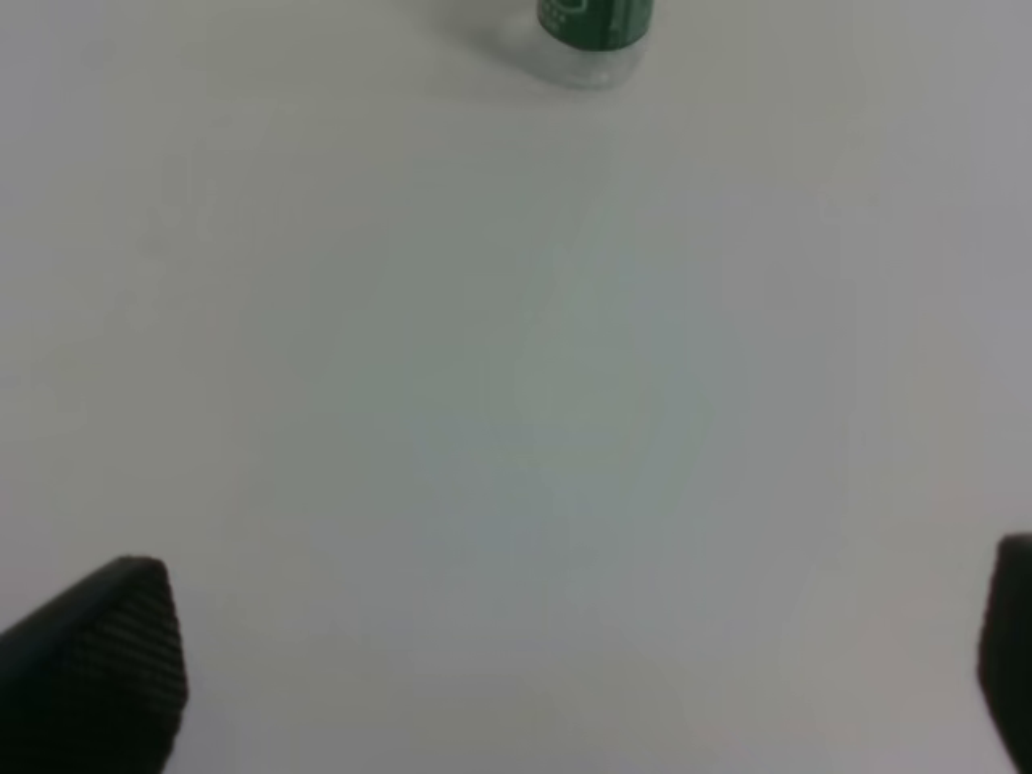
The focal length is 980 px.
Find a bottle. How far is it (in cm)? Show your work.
Position in the image: (592, 44)
Edge pixels: (540, 44), (644, 44)
Size in the image = 644 - 540 = 104 px
Actual size ≈ 5.1 cm
Distance = focal length × actual size / size in the image = 980 × 5.1 / 104 = 48.1 cm
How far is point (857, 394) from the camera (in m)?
0.364
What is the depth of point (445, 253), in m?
0.396
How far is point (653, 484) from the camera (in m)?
0.339
